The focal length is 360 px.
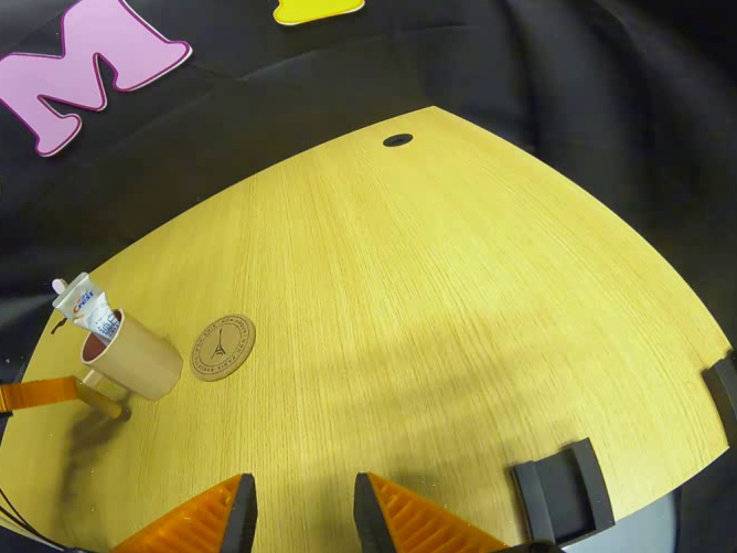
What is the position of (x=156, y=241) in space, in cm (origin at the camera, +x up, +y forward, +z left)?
(9.9, 64.4, 43.7)

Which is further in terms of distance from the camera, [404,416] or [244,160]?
[244,160]

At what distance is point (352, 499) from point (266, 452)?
86mm

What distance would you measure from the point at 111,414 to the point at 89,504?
0.136 m

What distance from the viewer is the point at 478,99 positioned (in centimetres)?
62.0

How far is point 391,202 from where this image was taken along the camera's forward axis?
439 millimetres

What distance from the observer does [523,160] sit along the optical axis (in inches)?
16.55

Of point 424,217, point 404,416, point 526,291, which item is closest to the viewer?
point 404,416

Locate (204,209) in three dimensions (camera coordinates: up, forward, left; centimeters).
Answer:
(16.6, 65.7, 32.4)

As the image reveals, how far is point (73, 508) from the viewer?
0.711 feet

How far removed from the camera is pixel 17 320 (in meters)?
0.662

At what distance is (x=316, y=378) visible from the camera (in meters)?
0.281

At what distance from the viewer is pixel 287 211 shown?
20.25 inches

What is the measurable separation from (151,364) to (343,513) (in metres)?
0.257

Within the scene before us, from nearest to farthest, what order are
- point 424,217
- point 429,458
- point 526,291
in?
point 429,458 → point 526,291 → point 424,217

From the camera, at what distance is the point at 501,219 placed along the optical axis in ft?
1.159

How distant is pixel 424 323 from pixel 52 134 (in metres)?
0.731

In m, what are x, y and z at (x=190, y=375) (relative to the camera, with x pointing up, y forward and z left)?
(-0.118, 0.327, 0.188)

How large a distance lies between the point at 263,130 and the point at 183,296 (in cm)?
40.1

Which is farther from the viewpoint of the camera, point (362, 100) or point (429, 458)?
point (362, 100)

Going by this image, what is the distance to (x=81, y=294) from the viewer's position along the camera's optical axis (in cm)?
25.6

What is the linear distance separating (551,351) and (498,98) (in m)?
0.617

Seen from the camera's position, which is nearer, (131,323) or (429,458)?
(429,458)
